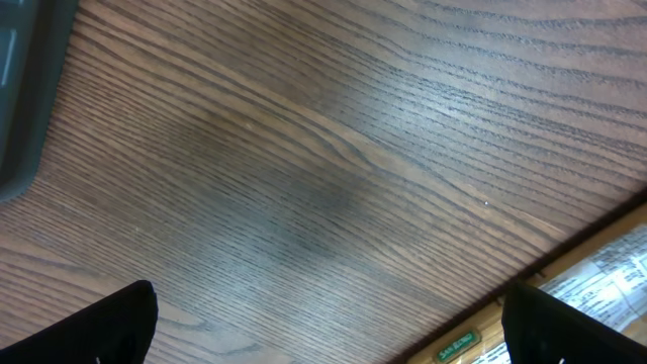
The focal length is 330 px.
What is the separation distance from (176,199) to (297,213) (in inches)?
2.99

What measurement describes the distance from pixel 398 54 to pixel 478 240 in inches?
4.81

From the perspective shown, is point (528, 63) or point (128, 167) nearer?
point (528, 63)

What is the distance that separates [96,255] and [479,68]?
26.3 cm

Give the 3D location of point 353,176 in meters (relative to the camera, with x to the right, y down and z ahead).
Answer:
(0.017, -0.004, 0.196)

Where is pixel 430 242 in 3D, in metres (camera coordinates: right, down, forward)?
(0.066, 0.037, 0.205)

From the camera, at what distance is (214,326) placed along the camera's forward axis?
22.6cm

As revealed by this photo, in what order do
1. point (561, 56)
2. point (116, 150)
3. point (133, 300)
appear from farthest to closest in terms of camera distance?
point (116, 150) > point (561, 56) > point (133, 300)

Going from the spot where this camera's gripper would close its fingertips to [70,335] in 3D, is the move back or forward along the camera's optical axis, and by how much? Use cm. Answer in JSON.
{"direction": "back", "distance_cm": 3.1}

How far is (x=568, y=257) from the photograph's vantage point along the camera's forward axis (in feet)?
0.66

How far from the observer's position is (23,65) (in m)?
0.17

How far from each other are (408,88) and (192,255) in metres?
0.17

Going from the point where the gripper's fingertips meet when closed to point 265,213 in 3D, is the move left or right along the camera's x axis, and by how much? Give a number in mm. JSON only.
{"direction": "left", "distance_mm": 36}

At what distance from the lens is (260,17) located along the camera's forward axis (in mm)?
176

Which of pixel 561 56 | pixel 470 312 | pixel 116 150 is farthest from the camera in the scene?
pixel 470 312

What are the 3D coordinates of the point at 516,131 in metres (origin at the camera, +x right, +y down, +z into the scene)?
(0.109, -0.029, 0.187)

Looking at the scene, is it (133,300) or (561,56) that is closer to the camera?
(133,300)

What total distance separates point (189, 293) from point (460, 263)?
179 millimetres

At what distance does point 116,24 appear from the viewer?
0.588 feet

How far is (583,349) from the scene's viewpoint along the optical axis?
64 millimetres

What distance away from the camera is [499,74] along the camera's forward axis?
17.9 cm

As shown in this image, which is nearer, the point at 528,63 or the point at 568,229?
the point at 528,63

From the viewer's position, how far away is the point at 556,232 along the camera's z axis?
20.1cm

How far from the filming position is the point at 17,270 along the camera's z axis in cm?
22.1

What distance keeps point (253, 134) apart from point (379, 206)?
0.09 metres

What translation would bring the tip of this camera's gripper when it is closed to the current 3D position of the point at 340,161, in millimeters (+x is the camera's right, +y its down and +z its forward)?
(10, -46, 99)

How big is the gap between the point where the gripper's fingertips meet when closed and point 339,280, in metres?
0.12
